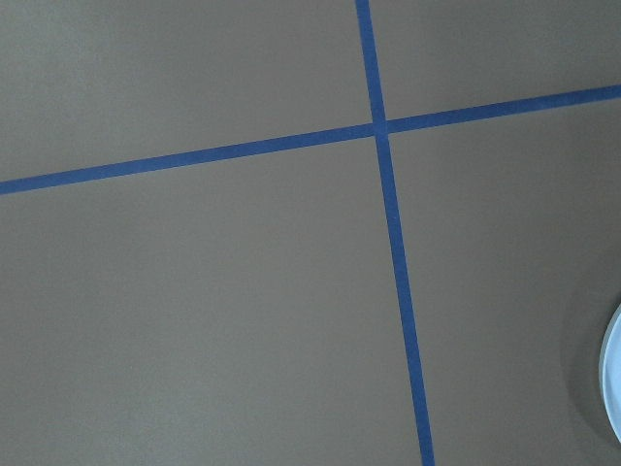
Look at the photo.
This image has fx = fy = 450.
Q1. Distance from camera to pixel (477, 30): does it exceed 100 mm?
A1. yes

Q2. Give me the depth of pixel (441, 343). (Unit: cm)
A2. approximately 35.1 cm

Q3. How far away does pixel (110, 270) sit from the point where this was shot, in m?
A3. approximately 0.360 m

